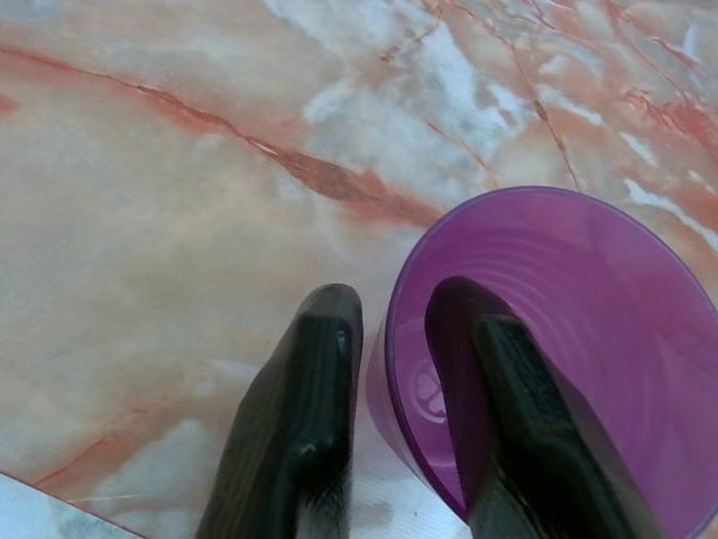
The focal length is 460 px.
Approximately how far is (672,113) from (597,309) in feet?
0.554

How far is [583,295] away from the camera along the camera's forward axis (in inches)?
5.49

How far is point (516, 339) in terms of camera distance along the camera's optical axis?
70mm

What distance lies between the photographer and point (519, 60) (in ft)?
0.759

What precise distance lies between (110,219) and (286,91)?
0.290ft

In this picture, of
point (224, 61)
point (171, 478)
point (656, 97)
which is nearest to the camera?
point (171, 478)

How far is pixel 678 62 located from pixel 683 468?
250mm

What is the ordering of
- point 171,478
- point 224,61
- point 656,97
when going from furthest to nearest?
point 656,97, point 224,61, point 171,478

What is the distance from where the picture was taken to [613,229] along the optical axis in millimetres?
125

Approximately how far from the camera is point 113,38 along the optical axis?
18.4 cm

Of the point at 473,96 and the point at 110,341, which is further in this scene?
the point at 473,96

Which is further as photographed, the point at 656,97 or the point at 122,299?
the point at 656,97

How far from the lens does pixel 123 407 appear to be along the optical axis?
0.445 ft

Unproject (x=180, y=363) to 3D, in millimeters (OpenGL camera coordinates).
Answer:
(-58, -29, -144)

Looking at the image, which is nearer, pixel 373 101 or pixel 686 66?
pixel 373 101

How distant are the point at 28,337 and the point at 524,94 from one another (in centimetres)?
22.7

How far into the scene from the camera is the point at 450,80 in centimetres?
21.5

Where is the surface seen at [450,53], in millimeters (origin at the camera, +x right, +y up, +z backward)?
(43, 107, -222)

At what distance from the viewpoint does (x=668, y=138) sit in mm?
233

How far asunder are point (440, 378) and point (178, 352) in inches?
3.49

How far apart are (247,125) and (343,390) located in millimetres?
147

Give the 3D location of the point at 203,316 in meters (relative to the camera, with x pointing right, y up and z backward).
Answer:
(-0.053, -0.015, -0.151)

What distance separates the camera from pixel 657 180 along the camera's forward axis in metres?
0.220
